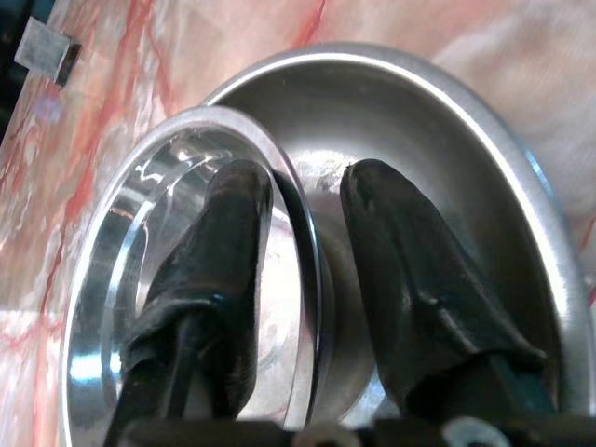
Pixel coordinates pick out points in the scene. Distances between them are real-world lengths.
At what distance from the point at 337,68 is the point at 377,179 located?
60 mm

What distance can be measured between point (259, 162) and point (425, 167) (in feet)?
0.18

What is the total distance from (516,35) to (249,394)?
130mm

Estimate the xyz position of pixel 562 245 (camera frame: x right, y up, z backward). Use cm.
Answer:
(5.5, -0.6, -7.7)

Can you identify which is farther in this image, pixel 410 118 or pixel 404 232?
pixel 410 118

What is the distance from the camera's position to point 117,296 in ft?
0.59

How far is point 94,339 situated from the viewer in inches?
6.75

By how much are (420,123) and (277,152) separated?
0.160ft

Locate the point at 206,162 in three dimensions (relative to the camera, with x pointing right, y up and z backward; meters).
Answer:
(-0.038, 0.023, -0.157)

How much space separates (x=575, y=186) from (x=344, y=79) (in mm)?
76

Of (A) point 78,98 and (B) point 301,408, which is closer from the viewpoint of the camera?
(B) point 301,408

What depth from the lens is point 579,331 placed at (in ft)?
0.24

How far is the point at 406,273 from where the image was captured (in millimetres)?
60

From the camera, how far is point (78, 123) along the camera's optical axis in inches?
16.28

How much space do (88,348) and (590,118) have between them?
20.5cm

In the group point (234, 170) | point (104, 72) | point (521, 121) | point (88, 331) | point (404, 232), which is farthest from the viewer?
point (104, 72)

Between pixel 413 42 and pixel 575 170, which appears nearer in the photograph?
pixel 575 170

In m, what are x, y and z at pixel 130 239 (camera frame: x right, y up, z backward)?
(-0.079, -0.010, -0.180)

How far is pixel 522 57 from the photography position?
0.12 m

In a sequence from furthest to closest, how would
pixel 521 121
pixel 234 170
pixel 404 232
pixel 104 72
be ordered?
pixel 104 72
pixel 521 121
pixel 234 170
pixel 404 232

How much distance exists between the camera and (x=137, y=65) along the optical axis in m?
0.34

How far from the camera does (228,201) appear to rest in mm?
74

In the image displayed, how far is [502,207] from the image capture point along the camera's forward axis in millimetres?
92
